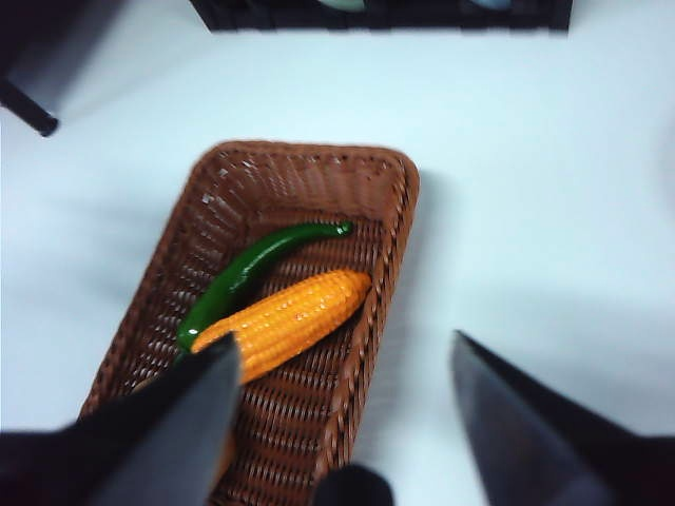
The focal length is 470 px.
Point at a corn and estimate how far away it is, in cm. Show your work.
Pixel: (275, 329)
Endpoints: (271, 295), (299, 353)
Size in pixels = sqrt((299 - 271)^2 + (353 - 295)^2) = 64 px
Real size ≈ 4.5 cm
Distance = focal length * real size / size in pixels = 470 * 4.5 / 64 = 33.0 cm
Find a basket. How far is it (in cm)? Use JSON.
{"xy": [247, 190], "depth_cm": 42.4}
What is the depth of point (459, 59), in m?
0.462
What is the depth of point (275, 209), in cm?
43.0
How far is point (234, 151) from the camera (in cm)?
40.0
